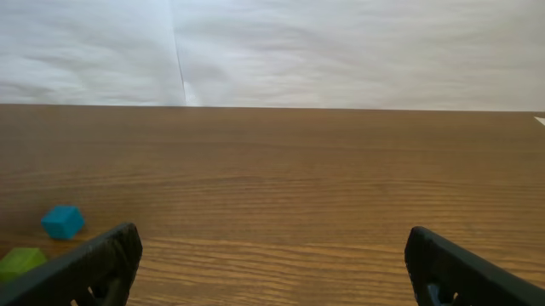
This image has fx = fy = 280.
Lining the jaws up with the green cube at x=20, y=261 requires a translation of 0.238 meters left and 0.138 meters down.
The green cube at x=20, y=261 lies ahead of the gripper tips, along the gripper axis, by 0.105 meters.
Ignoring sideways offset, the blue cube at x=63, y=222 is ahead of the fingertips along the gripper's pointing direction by 0.161 meters.
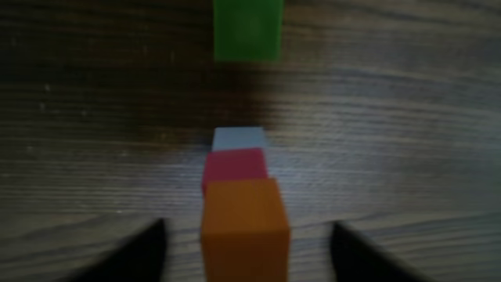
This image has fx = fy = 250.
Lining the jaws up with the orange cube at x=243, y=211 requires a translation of 0.000 meters left and 0.021 meters up.
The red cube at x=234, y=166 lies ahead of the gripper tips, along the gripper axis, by 0.017 meters.
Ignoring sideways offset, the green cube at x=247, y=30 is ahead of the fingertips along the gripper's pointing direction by 0.035 meters.
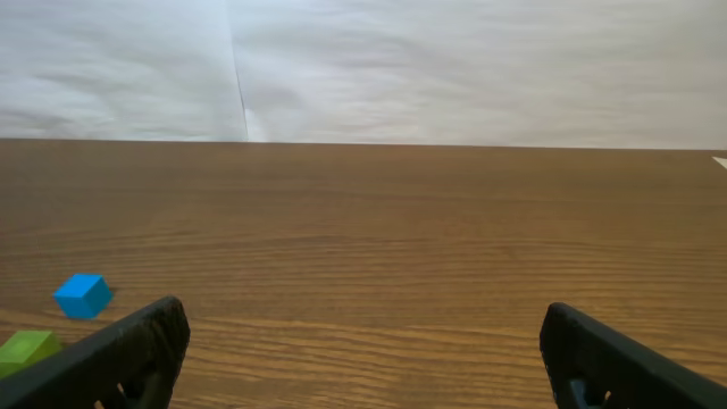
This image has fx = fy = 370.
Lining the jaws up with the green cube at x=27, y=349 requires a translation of 0.241 meters left and 0.140 meters down.
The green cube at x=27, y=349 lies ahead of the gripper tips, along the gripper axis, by 0.108 meters.
